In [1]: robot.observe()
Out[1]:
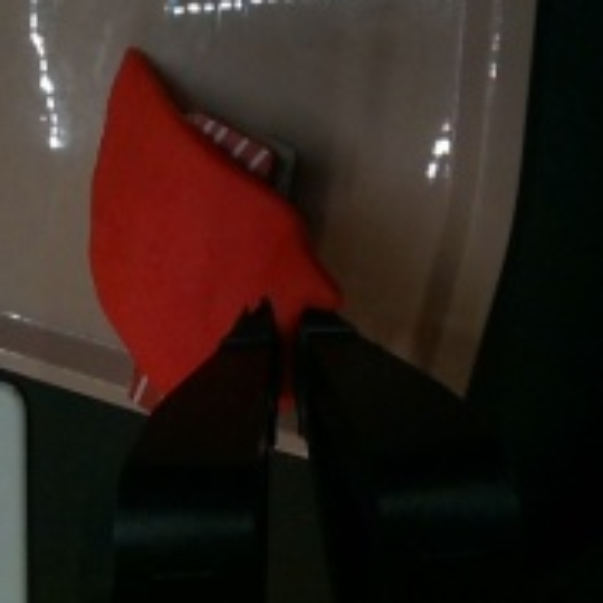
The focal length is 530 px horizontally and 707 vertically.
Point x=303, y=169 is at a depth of 17.2 cm.
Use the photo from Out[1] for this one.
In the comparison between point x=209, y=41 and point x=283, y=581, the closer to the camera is point x=209, y=41.
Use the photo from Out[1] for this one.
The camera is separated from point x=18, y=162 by 18.5 cm.
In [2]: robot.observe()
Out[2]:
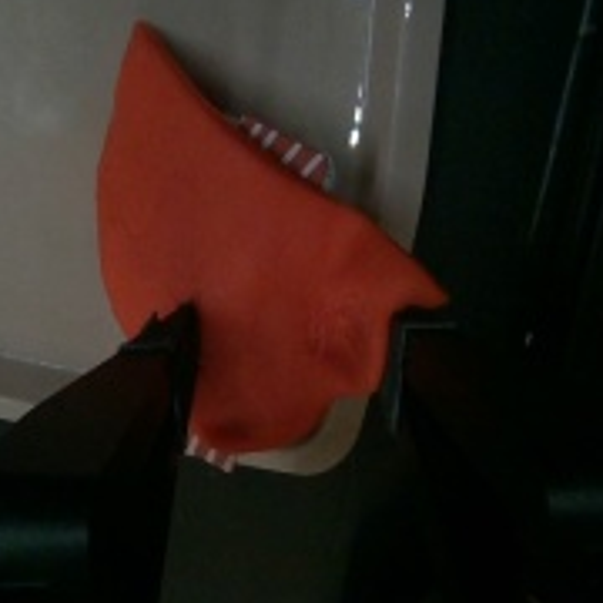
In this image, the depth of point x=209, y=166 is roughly 13.2 cm.
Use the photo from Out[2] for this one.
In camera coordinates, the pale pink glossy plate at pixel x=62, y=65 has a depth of 14.6 cm.
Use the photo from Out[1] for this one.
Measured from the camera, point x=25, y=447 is 20.9 cm away.
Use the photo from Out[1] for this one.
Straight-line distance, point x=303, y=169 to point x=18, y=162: 10.7 cm.
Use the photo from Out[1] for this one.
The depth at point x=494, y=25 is 15.6 cm.
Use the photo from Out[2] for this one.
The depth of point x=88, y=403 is 9.0 cm.
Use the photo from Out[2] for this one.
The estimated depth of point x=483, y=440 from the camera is 8.9 cm.
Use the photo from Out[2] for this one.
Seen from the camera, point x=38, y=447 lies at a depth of 7.7 cm.
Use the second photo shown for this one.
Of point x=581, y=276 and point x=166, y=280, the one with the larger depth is point x=581, y=276.
